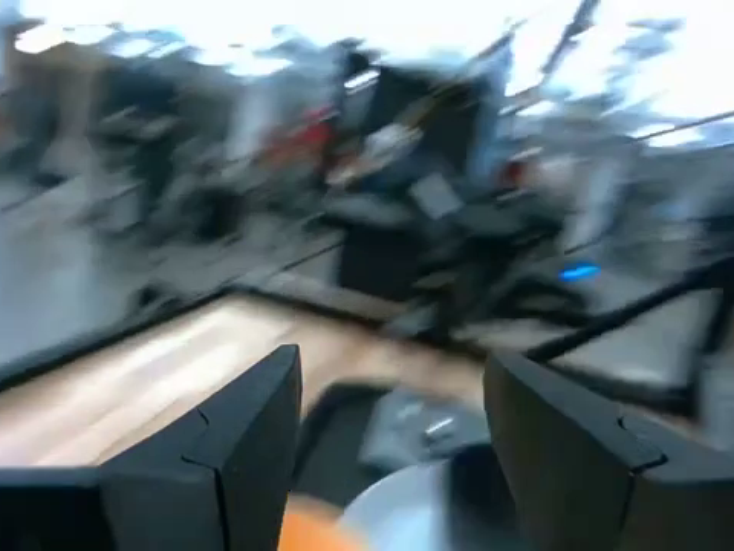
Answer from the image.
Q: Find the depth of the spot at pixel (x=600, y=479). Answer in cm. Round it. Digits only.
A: 7
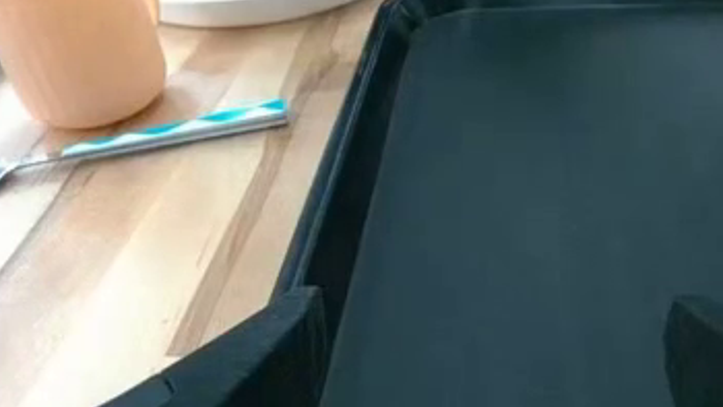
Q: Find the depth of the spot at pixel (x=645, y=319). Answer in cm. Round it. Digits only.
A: 22
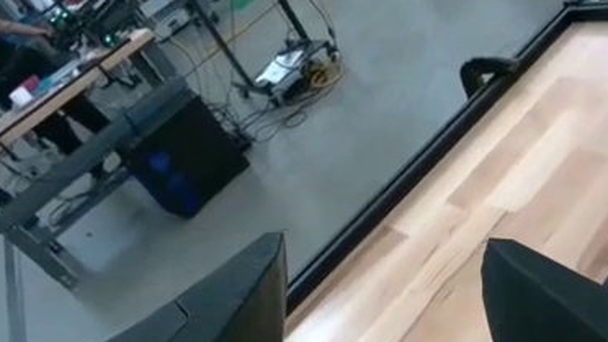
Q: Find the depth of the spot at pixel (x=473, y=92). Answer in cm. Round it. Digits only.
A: 70
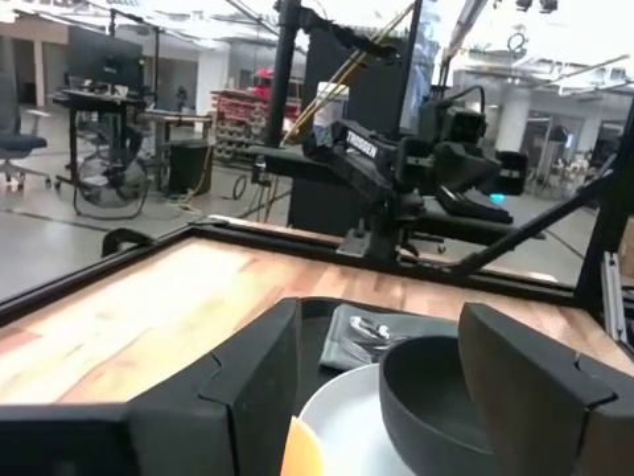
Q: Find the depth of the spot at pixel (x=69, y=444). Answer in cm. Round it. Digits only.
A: 4
